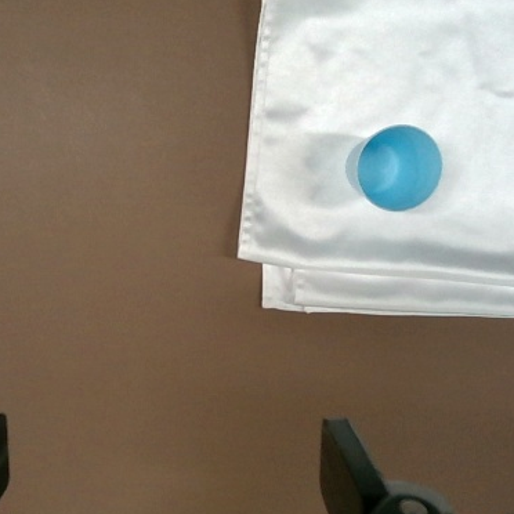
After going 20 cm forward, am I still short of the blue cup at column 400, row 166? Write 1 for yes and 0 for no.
1
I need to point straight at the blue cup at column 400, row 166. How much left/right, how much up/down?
Right: 18.5 cm, up: 10.0 cm
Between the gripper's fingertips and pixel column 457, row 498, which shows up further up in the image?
The gripper's fingertips
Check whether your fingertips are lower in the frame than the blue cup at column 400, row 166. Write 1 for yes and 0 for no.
1
